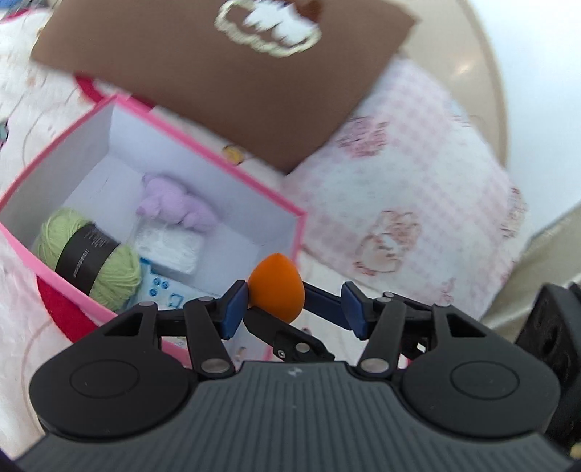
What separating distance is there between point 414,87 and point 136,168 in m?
0.46

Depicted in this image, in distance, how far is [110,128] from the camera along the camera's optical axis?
0.29 m

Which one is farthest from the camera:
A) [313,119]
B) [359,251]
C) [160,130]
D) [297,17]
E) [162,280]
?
[359,251]

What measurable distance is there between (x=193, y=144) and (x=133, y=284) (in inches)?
6.77

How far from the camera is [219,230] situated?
1.249 feet

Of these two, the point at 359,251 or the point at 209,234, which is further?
the point at 359,251

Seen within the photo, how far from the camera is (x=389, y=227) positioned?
44.9cm

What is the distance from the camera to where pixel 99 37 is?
290mm

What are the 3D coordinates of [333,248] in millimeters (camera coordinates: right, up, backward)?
(66, -42, -449)

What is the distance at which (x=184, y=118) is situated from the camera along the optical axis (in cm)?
42.7

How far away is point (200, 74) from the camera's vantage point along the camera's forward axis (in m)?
0.36

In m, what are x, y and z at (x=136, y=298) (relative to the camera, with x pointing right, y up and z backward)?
(-0.165, -0.079, -0.244)

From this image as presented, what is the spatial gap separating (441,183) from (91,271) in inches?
20.93

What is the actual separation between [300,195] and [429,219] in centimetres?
24.5

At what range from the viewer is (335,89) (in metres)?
0.39

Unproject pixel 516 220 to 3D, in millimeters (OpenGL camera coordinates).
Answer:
(535, 7, -486)

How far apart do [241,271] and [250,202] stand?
98 mm

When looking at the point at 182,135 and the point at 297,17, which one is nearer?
the point at 182,135

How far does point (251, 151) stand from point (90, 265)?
34.3 centimetres

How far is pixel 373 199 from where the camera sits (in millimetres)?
436

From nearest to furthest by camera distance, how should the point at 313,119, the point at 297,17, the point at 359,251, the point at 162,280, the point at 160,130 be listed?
the point at 162,280
the point at 160,130
the point at 297,17
the point at 313,119
the point at 359,251

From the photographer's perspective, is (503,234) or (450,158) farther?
(503,234)

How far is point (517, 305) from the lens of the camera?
2.057 ft
